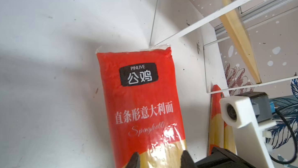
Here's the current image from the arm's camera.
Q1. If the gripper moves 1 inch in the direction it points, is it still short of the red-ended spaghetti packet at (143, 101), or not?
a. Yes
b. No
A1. a.

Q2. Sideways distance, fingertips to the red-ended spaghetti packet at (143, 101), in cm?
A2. Left 1.6 centimeters

